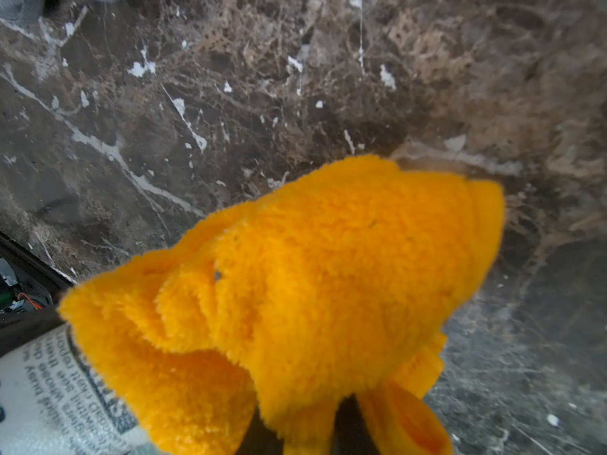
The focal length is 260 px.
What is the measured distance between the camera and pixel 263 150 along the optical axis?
13.4 cm

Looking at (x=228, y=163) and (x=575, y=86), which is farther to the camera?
(x=228, y=163)

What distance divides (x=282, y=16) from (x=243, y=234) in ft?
0.323

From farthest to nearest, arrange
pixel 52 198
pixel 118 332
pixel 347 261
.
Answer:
pixel 52 198, pixel 118 332, pixel 347 261

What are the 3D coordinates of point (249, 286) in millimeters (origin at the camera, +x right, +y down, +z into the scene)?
(-14, 14, 65)

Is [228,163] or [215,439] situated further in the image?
[228,163]

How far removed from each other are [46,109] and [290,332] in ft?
0.892

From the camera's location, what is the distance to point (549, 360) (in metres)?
0.108

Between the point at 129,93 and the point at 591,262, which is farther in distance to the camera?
the point at 129,93

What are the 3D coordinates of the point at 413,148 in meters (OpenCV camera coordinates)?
(0.046, -0.031, 0.105)

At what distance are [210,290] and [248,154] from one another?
8.8cm

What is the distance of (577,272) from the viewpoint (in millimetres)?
95

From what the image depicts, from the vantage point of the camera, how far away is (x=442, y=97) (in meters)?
0.096

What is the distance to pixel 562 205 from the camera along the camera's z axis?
0.090 meters

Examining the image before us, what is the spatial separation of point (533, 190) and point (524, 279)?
0.112 ft

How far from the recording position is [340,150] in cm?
11.8

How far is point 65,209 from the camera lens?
0.241 meters

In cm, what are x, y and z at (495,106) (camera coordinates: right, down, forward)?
(6.9, -4.0, 9.0)

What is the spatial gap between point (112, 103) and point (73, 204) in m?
0.116

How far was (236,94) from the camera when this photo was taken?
0.431 feet

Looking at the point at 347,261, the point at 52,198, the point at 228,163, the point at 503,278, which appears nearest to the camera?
the point at 347,261

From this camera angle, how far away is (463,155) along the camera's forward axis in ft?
0.323
